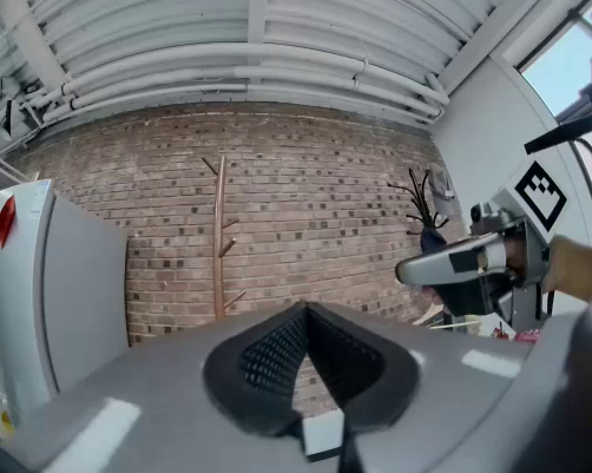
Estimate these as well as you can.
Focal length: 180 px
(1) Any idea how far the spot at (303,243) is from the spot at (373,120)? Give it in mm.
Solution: about 1332 mm
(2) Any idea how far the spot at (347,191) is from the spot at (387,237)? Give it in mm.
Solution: about 410 mm
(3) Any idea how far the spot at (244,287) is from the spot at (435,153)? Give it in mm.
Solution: about 2146 mm
